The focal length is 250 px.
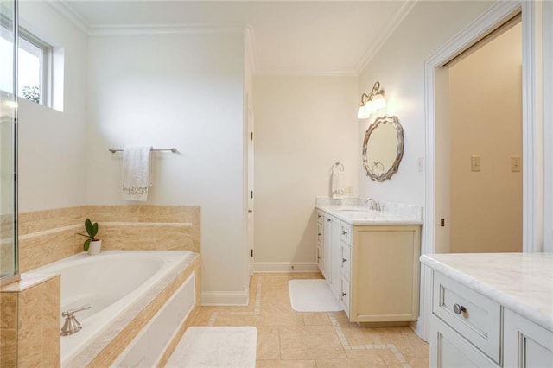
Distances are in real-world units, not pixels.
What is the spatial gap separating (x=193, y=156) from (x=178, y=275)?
106 centimetres

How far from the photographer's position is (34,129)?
186cm

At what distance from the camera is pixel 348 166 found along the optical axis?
3232mm

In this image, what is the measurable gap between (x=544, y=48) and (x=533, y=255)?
0.84 m

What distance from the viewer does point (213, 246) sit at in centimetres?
236

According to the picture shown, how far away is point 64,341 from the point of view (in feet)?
3.35

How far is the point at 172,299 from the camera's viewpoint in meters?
1.69

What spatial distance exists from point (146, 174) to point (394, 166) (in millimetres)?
2220

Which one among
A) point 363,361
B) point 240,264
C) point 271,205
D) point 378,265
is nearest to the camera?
point 363,361

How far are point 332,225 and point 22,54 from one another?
2869mm

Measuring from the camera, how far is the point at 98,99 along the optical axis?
7.80ft

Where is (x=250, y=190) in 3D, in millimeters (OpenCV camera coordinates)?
(-304, 75, 2922)

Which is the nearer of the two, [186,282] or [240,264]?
[186,282]

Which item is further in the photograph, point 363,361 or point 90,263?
point 90,263

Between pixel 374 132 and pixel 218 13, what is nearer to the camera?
pixel 218 13

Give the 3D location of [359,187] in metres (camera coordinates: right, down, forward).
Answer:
(1.04, 0.04, 3.17)

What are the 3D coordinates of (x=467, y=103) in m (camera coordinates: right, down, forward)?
(1.62, -0.68, 2.14)

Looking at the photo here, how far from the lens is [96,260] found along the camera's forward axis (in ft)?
6.92

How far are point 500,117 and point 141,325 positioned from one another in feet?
9.81

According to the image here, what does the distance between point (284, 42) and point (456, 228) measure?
2.37 m

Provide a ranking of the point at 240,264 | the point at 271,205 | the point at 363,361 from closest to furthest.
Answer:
the point at 363,361 < the point at 240,264 < the point at 271,205

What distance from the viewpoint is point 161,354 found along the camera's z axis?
58.8 inches

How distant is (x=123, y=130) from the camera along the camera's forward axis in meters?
2.38
